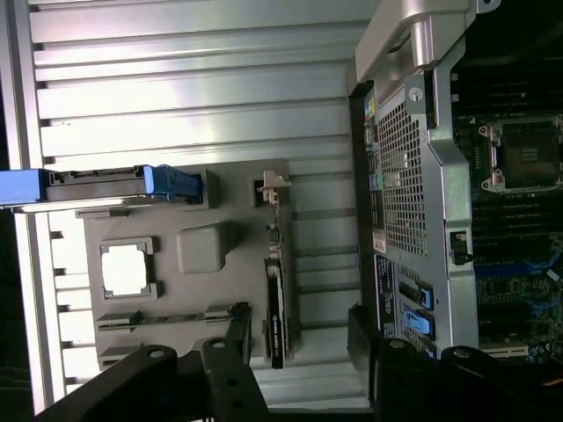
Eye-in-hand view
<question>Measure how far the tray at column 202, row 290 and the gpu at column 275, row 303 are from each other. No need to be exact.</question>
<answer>11 centimeters</answer>
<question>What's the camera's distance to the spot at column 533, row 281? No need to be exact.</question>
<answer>35 centimeters</answer>
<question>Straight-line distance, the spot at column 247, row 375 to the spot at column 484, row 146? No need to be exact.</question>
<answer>36 centimeters</answer>
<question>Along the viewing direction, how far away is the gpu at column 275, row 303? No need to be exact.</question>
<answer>29 centimeters</answer>
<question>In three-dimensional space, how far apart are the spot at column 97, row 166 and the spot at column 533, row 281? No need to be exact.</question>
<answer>47 centimeters</answer>
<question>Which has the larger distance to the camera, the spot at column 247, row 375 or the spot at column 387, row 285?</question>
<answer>the spot at column 387, row 285</answer>
